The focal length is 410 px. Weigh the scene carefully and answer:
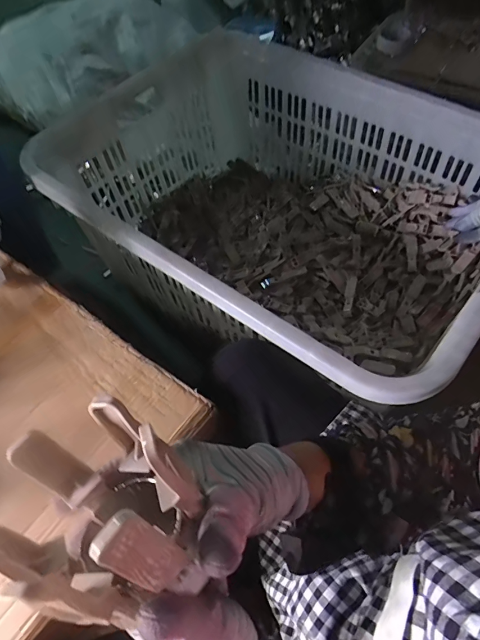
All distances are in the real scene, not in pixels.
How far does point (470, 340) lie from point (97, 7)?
1544 mm

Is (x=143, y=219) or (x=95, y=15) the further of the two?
(x=95, y=15)

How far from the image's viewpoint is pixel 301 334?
0.507 meters

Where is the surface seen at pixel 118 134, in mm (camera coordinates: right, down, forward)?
(-249, -379, 890)

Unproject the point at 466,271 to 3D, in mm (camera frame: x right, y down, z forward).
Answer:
(433, -91, 763)

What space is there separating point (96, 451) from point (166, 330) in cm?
58.6

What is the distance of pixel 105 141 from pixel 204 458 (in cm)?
81.0

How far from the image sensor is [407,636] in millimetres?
213

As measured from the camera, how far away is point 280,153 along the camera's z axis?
1.075 metres

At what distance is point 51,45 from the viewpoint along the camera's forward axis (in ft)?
4.666

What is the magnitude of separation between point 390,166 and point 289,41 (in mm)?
980

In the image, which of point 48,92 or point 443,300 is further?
point 48,92

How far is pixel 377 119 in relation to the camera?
32.73 inches

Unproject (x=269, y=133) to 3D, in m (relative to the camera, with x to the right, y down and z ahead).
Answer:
(0.076, -0.460, 1.051)

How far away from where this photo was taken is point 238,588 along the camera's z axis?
624mm

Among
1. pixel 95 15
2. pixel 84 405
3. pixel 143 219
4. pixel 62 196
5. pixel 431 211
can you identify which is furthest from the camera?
pixel 95 15

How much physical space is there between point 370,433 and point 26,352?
45.9 cm

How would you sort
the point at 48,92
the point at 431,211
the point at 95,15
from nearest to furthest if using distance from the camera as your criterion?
the point at 431,211
the point at 48,92
the point at 95,15

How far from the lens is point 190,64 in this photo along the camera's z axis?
36.24 inches

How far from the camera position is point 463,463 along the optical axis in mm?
302

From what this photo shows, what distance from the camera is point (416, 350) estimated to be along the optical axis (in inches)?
25.97

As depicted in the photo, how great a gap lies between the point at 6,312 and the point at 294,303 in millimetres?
493

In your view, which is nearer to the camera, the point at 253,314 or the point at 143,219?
the point at 253,314
